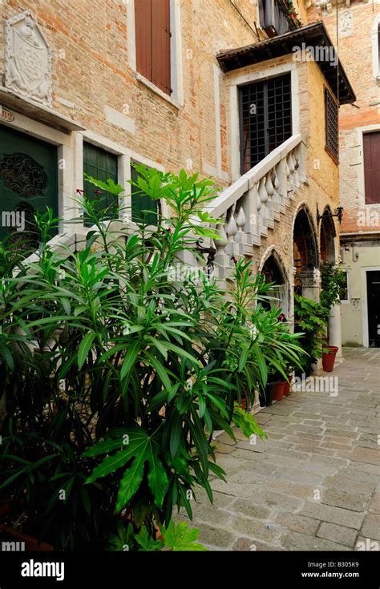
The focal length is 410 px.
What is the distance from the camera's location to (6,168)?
5.34 meters

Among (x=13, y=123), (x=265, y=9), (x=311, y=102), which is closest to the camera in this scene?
(x=13, y=123)

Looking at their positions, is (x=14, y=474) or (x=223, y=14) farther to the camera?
(x=223, y=14)

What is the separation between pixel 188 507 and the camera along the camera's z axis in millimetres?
2094

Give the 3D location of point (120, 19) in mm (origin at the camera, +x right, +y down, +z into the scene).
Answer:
(-1177, -4668, 7031)

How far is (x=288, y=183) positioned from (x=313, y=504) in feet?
19.6

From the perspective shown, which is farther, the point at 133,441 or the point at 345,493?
the point at 345,493

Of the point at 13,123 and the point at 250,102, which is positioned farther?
the point at 250,102

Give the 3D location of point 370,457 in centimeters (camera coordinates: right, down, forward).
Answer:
(200, 181, 459)

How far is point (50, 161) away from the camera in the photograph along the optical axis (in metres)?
5.89

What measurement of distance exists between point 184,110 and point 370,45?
1097 centimetres

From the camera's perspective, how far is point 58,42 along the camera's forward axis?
582 centimetres

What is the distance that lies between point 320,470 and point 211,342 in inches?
104

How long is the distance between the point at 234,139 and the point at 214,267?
6.38 metres

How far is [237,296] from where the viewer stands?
2.84 m

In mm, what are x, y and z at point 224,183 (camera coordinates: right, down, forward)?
(859, -2745, 10203)

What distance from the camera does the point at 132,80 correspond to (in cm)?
730

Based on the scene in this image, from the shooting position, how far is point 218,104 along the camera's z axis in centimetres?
1005

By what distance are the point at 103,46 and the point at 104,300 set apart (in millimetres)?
6126

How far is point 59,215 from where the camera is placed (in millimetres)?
5980

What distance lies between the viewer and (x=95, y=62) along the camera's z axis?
6469 mm

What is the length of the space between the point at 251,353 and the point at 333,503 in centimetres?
201

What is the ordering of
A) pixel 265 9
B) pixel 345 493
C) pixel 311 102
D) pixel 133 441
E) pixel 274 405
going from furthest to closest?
pixel 265 9 > pixel 311 102 > pixel 274 405 > pixel 345 493 > pixel 133 441
